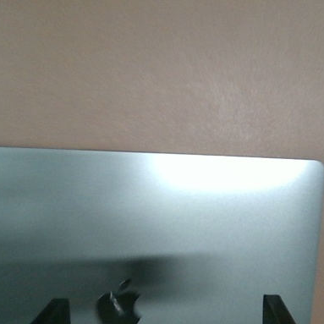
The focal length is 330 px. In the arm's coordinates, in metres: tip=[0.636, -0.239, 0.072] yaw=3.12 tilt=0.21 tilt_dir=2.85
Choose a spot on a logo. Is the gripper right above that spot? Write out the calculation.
Logo: pixel (117, 311)
Where the gripper would land: (153, 252)
Offset right in the image ≈ -0.028 m
Offset up in the image ≈ -0.042 m
Image right, in the arm's axes = (cos(yaw), sin(yaw)) = (cos(3.12), sin(3.12)) = (-1.000, 0.022)
Image up, in the arm's axes = (-sin(yaw), cos(yaw)) = (-0.022, -1.000)
Move = offset right × image right + offset up × image up = -0.028 × (-1.000, 0.022) + (-0.042) × (-0.022, -1.000) = (0.029, 0.041) m
Target = tip + move = (0.636, -0.239) + (0.029, 0.041) = (0.665, -0.198) m
Distance to move = √(0.029² + 0.041²) = 0.050 m
Lined up (within 0.02 m)? 0.050 ≥ 0.02, so no
